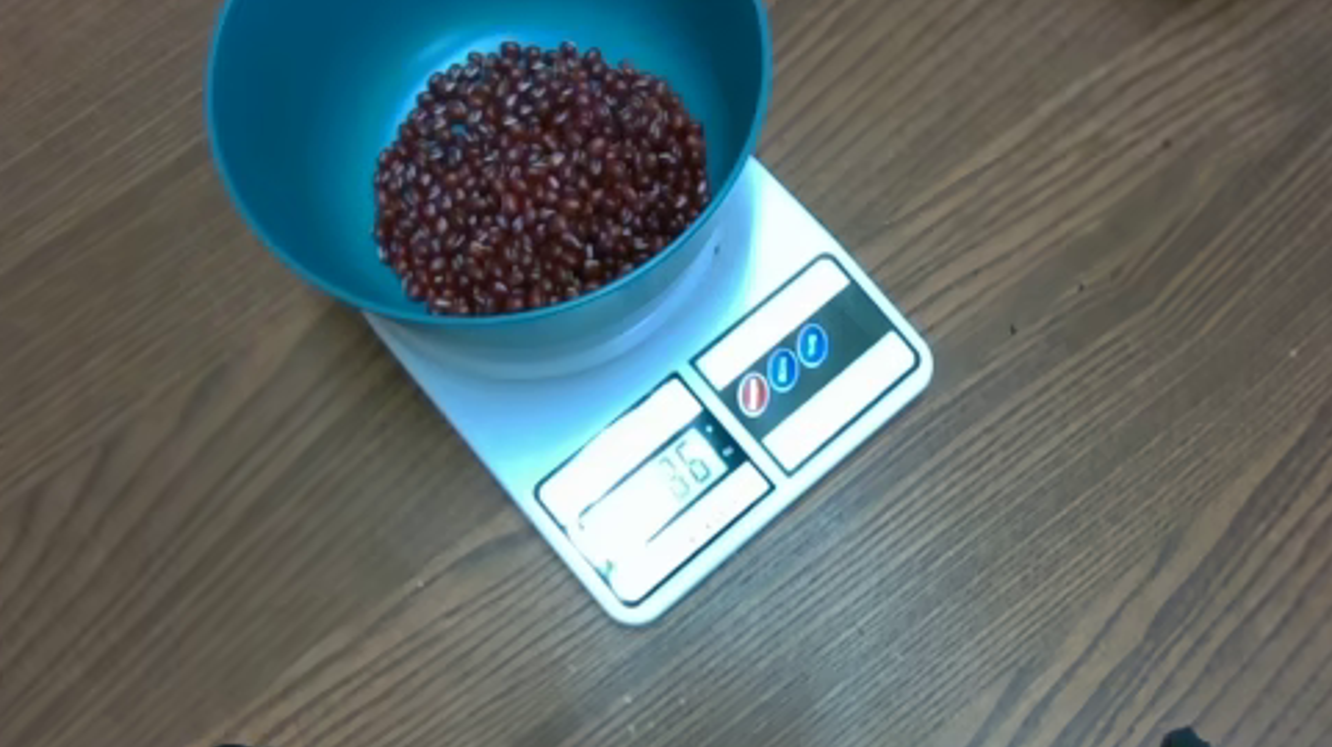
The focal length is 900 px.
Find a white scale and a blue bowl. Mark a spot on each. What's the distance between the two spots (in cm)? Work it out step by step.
White scale: at (652, 432), depth ~ 32.5 cm
Blue bowl: at (333, 48), depth ~ 30.6 cm
Offset across the image ~ 17.0 cm
Depth offset = 32.5 - 30.6 = 1.9 cm
Total distance = sqrt(offset across the image**2 + depth offset**2) = sqrt(17.0**2 + 1.9**2) = 17.1 cm
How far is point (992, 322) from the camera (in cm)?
35.4
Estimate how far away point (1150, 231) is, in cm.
36.2
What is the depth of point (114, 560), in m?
0.340
